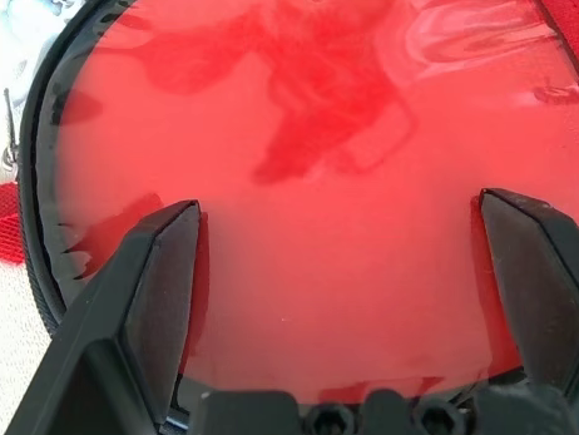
Along the camera's viewing axis, point column 87, row 108 is 14.3 cm out.
Point column 19, row 104 is more remote from the camera than point column 449, row 189 by 2.9 cm.
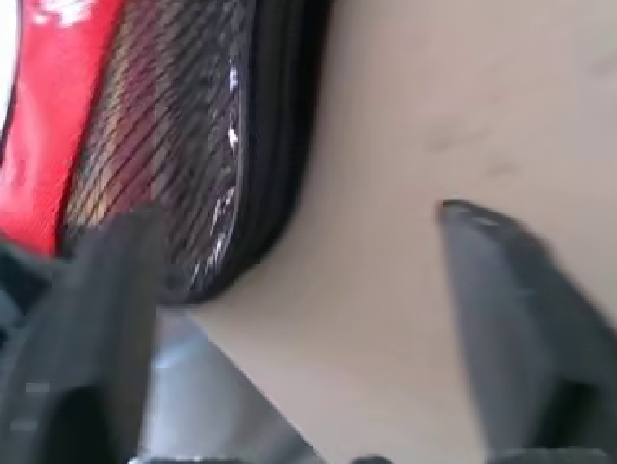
Along the camera's viewing axis, point column 344, row 2 is 16.2 cm out.
Point column 274, row 355 is more remote from the camera than point column 529, row 218 by 3.4 cm.
